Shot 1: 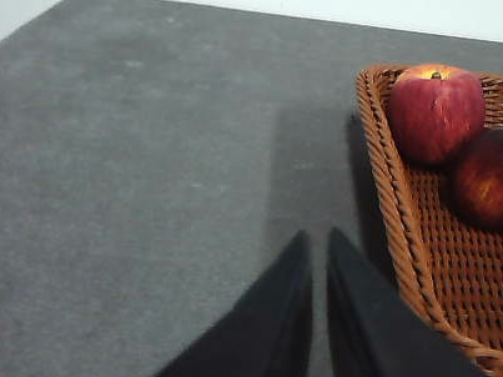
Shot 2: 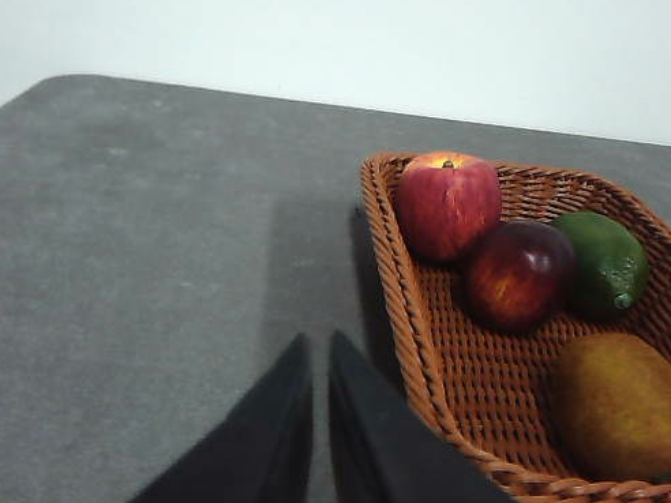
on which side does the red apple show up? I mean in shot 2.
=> right
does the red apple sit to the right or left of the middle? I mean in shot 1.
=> right
